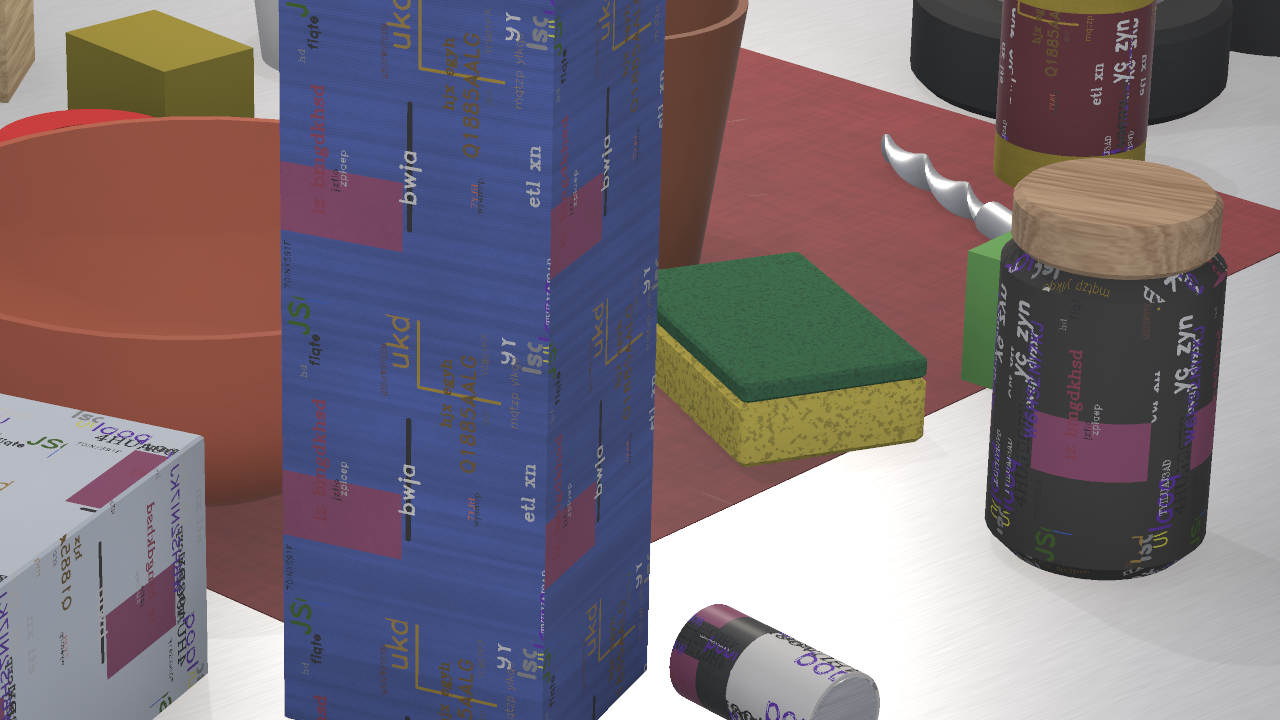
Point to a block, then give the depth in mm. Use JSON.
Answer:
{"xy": [159, 68], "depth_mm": 1449}

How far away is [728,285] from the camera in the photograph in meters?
1.301

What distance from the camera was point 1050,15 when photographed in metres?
1.430

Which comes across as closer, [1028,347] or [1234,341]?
[1028,347]

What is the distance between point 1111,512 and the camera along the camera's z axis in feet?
3.830

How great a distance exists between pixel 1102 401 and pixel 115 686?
0.901 feet

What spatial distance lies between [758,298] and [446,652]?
0.256 metres

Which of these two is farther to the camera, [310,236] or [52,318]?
[52,318]

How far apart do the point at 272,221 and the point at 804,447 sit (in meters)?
0.178

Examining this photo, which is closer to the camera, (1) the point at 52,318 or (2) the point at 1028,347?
(2) the point at 1028,347

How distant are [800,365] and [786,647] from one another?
17.9cm

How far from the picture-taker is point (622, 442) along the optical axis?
1079mm

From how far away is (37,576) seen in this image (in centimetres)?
102.4

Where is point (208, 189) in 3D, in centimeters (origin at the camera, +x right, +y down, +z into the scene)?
(-12.9, -5.1, 129.9)

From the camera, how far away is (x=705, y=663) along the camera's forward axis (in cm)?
109.0

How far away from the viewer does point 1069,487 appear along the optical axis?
1.167 meters

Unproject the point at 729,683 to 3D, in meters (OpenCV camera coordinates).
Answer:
(0.022, 0.081, 1.084)

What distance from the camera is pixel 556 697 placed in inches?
42.07

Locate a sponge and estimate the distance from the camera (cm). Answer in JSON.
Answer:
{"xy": [783, 361], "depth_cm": 124.8}
